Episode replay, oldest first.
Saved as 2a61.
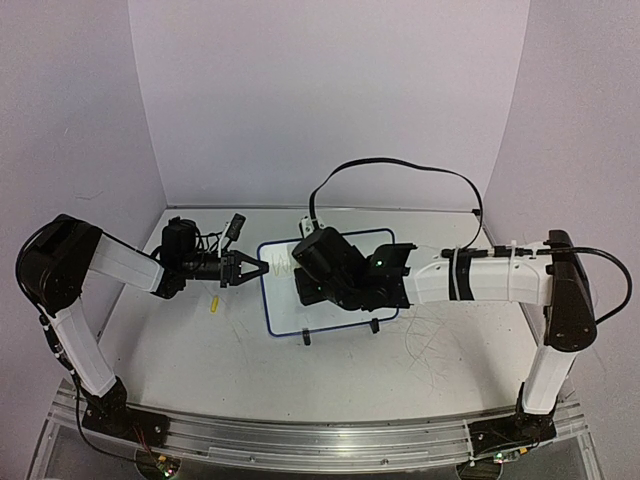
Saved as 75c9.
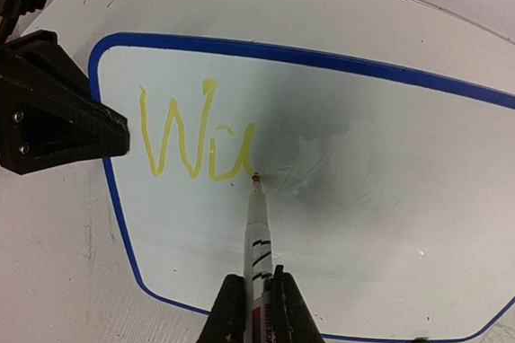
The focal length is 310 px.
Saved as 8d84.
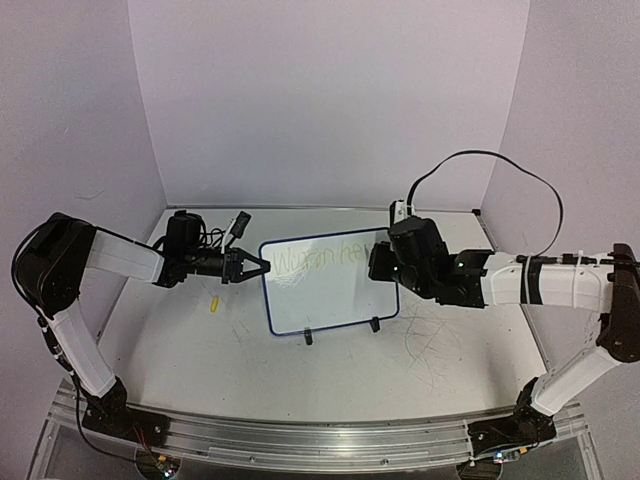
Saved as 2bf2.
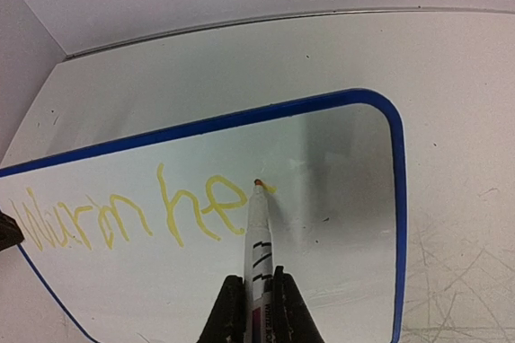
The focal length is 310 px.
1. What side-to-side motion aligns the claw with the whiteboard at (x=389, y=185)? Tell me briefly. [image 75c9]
Probably 6.0 cm right.
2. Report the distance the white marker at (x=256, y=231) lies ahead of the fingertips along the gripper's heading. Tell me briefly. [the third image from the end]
Around 2.2 cm forward.
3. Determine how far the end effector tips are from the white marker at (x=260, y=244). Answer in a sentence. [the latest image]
It measures 1.6 cm.
